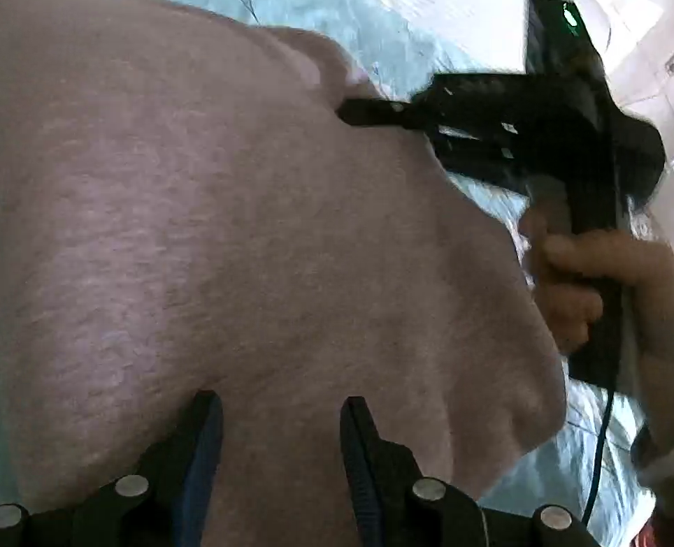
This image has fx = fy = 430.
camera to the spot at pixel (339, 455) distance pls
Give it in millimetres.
The depth is 120 millimetres.
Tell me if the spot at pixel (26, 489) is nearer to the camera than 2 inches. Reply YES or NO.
NO.
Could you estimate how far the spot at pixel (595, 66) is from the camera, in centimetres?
It's about 18.2 centimetres away.
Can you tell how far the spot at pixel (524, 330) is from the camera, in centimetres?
Around 17.8 centimetres.
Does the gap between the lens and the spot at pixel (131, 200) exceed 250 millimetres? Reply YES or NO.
NO.
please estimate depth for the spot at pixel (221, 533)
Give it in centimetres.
Around 9.2 centimetres.
